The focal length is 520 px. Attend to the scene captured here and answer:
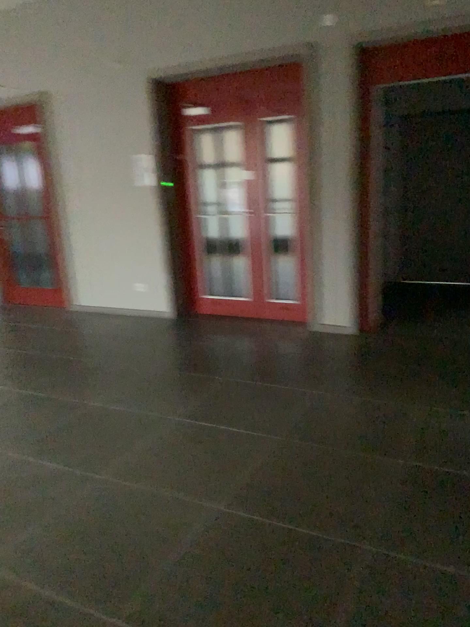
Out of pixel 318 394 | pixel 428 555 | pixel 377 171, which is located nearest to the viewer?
pixel 428 555

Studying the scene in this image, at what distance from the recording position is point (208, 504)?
2.36m

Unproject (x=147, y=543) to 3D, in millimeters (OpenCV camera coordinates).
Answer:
(-355, 965, 2121)

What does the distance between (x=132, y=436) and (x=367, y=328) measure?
8.36 feet

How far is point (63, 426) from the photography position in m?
3.20

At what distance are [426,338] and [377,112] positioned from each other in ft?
6.41

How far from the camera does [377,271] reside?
4828mm

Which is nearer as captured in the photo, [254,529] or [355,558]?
[355,558]

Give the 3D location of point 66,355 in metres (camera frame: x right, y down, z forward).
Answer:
(-1.45, 0.42, 4.49)

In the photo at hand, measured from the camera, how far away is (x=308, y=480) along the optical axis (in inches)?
98.2

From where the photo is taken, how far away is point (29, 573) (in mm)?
1988

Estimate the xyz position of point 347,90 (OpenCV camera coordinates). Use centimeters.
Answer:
(94, -178, 430)

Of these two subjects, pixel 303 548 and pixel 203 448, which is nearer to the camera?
pixel 303 548

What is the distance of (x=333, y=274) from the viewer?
4.72 metres

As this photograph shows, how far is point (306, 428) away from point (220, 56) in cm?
348

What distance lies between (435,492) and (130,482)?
1441 mm

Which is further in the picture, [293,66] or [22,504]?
[293,66]

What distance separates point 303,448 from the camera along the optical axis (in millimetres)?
2787

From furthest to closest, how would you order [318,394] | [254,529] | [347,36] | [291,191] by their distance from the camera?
[291,191] → [347,36] → [318,394] → [254,529]

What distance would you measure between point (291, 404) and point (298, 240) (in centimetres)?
197

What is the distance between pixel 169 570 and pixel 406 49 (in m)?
4.05

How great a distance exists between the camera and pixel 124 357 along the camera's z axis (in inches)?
171

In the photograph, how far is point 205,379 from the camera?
3.83 m
